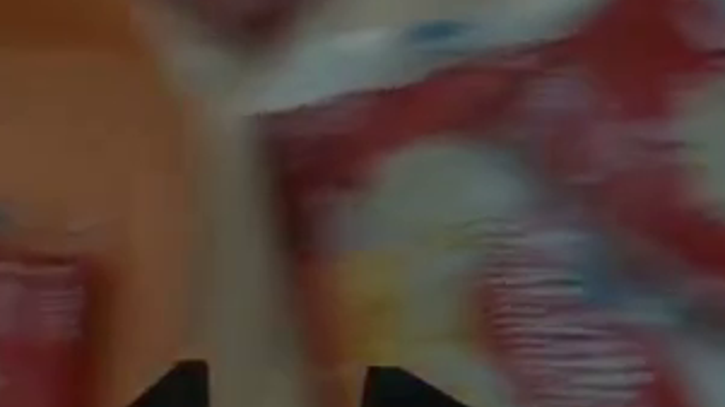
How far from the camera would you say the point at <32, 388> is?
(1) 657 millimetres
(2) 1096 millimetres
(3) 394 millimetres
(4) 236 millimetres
4
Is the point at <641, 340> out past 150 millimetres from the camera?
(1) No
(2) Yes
2
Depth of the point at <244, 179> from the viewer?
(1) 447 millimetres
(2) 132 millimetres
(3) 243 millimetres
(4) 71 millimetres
3
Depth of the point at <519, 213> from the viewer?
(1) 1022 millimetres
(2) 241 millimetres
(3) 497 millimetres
2
